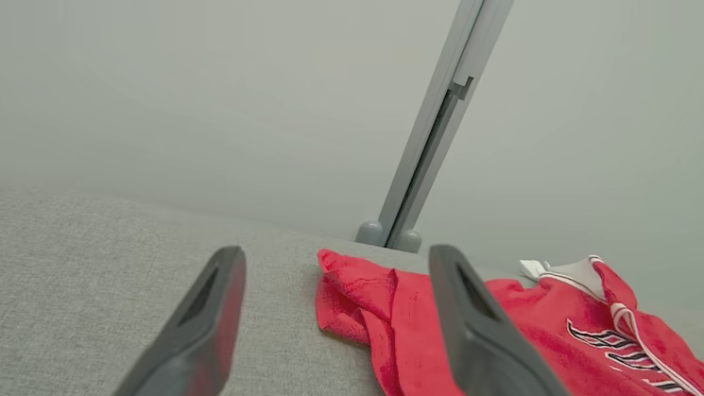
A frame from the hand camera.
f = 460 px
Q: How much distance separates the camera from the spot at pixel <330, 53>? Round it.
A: I'd estimate 65 centimetres.
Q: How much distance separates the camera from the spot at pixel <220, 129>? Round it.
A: I'd estimate 68 centimetres.
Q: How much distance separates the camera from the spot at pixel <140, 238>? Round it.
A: I'd estimate 34 centimetres.
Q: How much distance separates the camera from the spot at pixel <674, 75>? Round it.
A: I'd estimate 72 centimetres.
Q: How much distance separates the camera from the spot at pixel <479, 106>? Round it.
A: I'd estimate 71 centimetres.
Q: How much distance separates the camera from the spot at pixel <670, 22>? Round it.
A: I'd estimate 69 centimetres.
